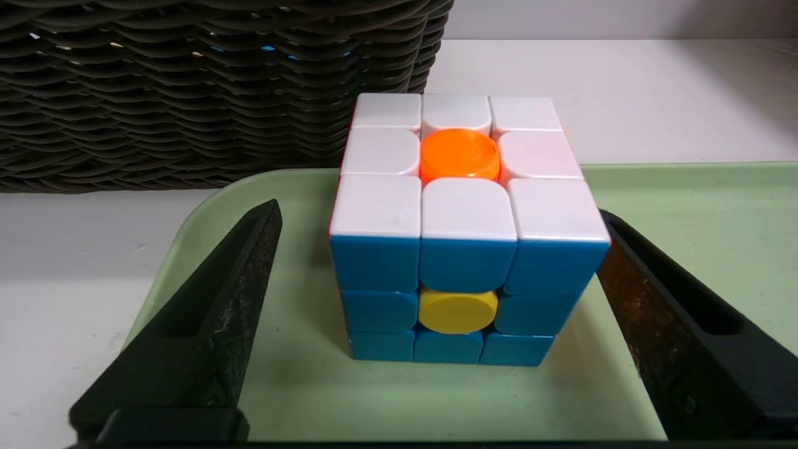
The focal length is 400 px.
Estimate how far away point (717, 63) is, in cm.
26.3
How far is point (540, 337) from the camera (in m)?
0.105
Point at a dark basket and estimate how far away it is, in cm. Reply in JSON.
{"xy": [170, 94], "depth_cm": 12.5}
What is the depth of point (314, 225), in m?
0.156
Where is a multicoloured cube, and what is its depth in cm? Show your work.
Position in the image: (469, 237)
Endpoints: (330, 224), (608, 234)
Span in the image = √((608 − 330)² + (234 − 224)²) = 278 px
Actual span ≈ 5.5 cm
Depth = focal length × actual span / span in the image = 400 × 5.5 / 278 = 7.9 cm
